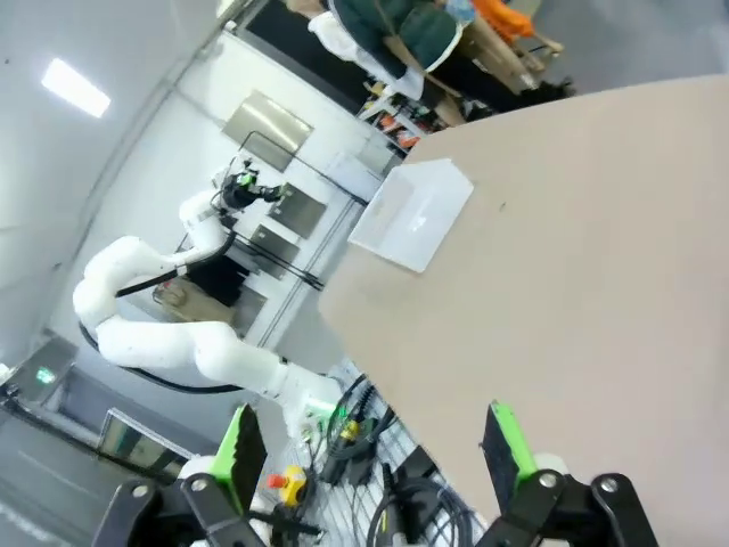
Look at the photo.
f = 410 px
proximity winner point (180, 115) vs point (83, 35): point (83, 35)
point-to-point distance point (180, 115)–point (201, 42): 0.81 meters
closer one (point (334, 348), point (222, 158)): point (334, 348)
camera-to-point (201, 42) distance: 3.49 meters
